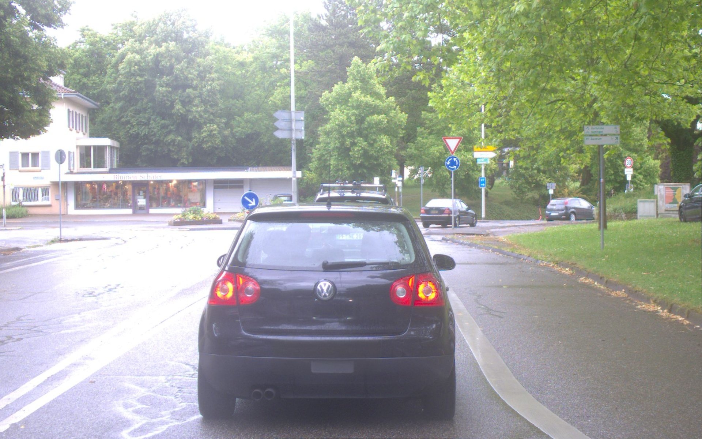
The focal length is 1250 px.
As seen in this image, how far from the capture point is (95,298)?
63.0 ft

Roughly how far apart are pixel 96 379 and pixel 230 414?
2.84 metres

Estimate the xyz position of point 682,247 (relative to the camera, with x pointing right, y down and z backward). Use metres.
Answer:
(7.39, 0.71, -27.79)

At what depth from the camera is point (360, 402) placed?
7683 mm

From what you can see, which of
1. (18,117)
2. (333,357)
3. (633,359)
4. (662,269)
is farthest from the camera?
(18,117)

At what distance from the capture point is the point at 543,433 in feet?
26.8

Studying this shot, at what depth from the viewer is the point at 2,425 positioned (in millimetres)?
8412

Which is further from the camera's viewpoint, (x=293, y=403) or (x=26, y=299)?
(x=26, y=299)

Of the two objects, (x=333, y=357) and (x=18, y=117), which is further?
(x=18, y=117)

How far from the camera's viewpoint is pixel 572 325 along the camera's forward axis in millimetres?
15458

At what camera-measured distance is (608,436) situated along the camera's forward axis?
8.23 meters

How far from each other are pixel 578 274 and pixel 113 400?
1747 cm

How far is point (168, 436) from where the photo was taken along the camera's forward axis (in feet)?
26.2

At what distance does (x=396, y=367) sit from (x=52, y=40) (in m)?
35.3

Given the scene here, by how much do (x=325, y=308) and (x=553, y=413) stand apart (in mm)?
2157

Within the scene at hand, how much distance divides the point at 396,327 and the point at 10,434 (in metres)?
2.59

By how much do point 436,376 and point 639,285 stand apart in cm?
1347

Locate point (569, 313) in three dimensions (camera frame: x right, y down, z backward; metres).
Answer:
(3.04, 1.34, -17.25)

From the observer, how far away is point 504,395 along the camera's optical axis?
988cm

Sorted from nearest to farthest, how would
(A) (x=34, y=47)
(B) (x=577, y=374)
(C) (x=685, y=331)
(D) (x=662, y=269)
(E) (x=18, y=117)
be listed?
(B) (x=577, y=374) < (C) (x=685, y=331) < (D) (x=662, y=269) < (A) (x=34, y=47) < (E) (x=18, y=117)

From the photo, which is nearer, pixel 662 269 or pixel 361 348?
pixel 361 348

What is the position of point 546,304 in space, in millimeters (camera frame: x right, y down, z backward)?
(2885, 1303, -18290)

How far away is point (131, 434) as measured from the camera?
8.10 meters
